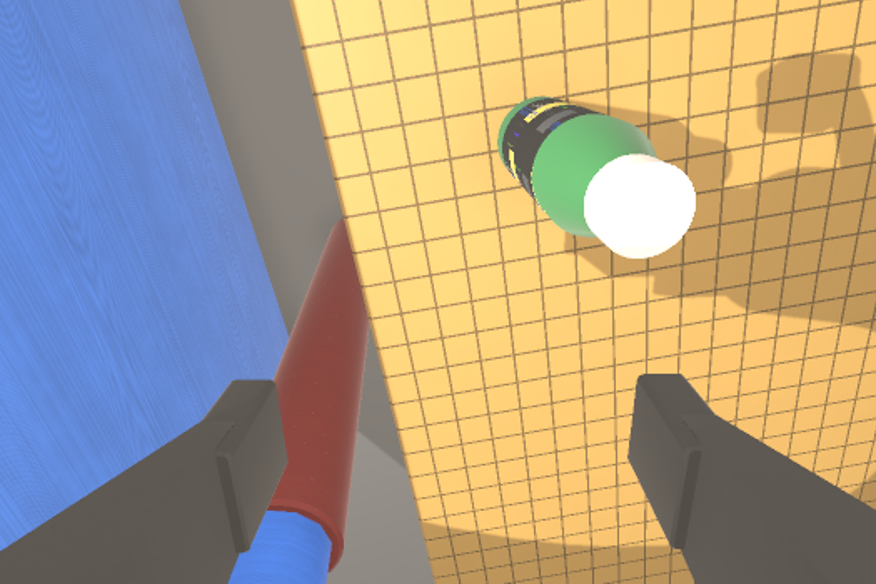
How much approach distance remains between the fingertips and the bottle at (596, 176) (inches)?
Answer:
Roughly 3.0 in.
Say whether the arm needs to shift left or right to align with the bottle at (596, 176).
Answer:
I'd say right.
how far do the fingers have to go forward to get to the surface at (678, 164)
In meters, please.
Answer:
About 0.208 m.
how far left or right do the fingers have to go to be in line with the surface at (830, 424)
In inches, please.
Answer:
About 10.9 in to the right, I think.
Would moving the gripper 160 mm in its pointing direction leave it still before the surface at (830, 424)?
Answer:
Yes.
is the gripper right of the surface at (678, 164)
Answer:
No.
